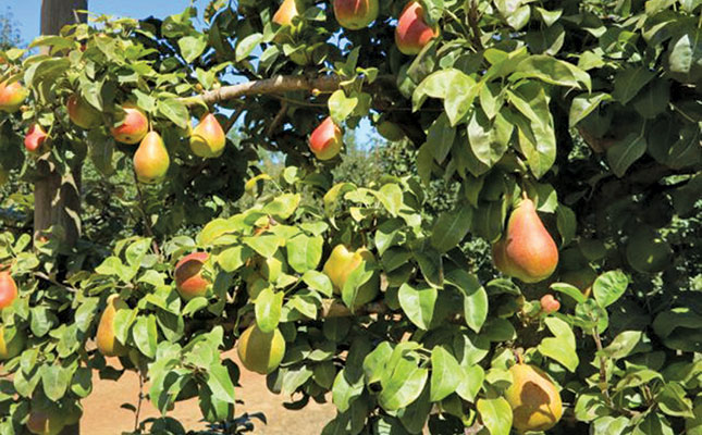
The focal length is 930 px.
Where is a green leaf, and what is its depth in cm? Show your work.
Pixel: (551, 72)
Opposite edges: (517, 66), (589, 78)
Span in pixels = sqrt((589 - 517)^2 + (78 - 66)^2) = 73 px
Actual span: about 7.7 cm
Distance from the camera = focal length * actual span / span in pixels = 930 * 7.7 / 73 = 98.1 cm
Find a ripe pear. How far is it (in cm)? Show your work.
Pixel: (526, 246)
Opposite edges: (521, 201), (529, 282)
Span in pixels = sqrt((529 - 521)^2 + (282 - 201)^2) = 81 px
Actual span: about 9.4 cm
Distance from the camera = focal length * actual span / span in pixels = 930 * 9.4 / 81 = 107.9 cm
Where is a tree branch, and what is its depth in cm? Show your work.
Pixel: (270, 88)
Opposite edges: (183, 99), (390, 77)
Span in pixels = sqrt((390 - 183)^2 + (99 - 77)^2) = 208 px
Actual span: about 30.8 cm
Distance from the camera = focal length * actual span / span in pixels = 930 * 30.8 / 208 = 137.7 cm
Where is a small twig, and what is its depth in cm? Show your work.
Pixel: (146, 216)
Opposite edges: (133, 171), (159, 256)
Span in pixels = sqrt((159 - 133)^2 + (256 - 171)^2) = 89 px
Actual span: about 14.5 cm
Distance from the camera = focal length * actual span / span in pixels = 930 * 14.5 / 89 = 151.5 cm
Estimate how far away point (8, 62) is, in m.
1.479
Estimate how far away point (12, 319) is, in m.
1.470
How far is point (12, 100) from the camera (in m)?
1.470
